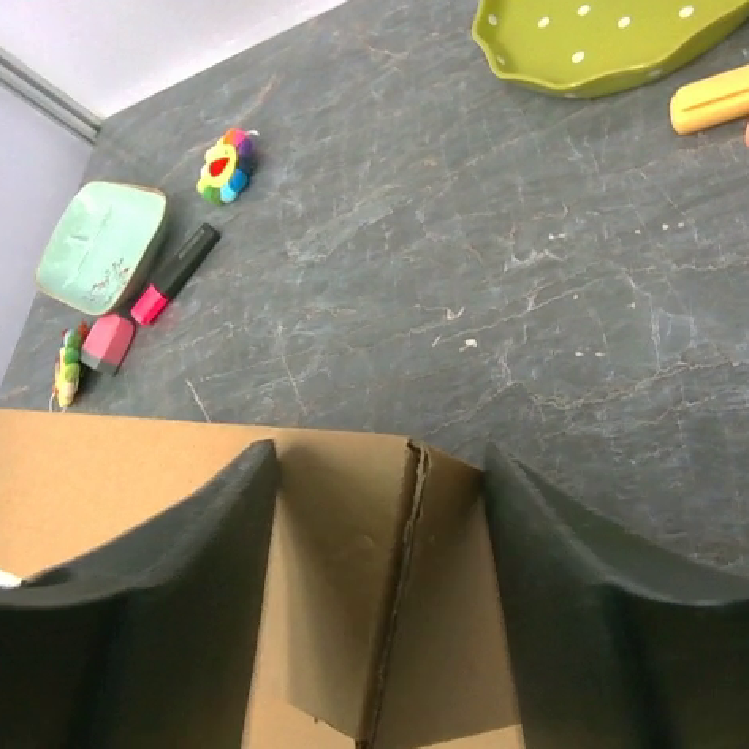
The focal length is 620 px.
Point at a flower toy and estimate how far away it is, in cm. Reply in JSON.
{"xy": [227, 170], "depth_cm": 54.4}
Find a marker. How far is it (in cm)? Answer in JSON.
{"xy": [705, 103], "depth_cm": 30.6}
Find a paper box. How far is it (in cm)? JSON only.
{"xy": [382, 650], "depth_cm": 11.7}
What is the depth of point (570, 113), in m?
0.370
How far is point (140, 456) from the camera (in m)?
0.184
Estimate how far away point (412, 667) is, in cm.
12.3
